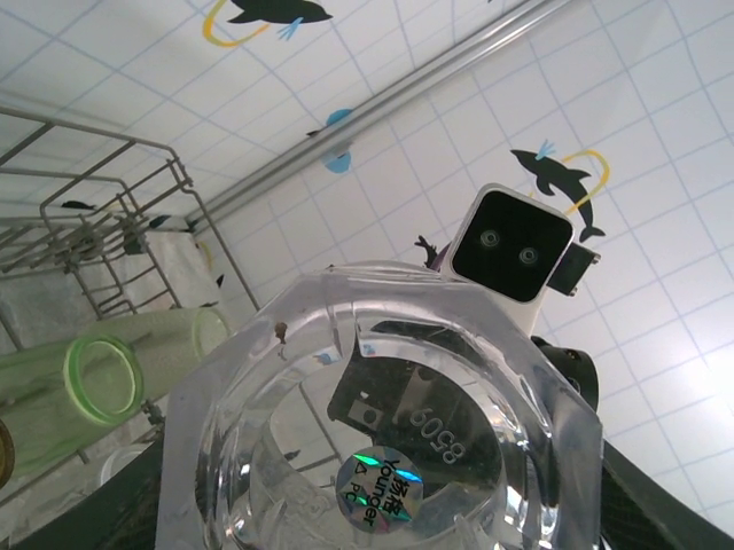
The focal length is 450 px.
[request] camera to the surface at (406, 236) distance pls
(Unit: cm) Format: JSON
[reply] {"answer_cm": 74.2}
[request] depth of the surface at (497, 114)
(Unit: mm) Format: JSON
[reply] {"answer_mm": 695}
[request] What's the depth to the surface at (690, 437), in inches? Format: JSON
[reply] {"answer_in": 26.7}
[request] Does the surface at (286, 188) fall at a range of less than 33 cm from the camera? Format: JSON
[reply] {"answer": false}
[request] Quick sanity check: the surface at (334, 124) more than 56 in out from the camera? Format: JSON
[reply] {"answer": false}
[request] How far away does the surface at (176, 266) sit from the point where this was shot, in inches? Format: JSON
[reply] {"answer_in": 26.0}
